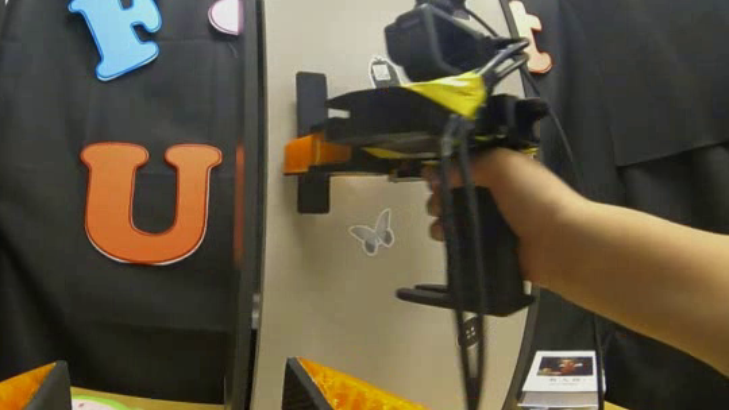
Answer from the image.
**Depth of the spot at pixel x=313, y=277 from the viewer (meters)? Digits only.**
0.436

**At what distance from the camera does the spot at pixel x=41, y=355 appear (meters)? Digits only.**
0.721

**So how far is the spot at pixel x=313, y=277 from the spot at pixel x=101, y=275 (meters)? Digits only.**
0.585

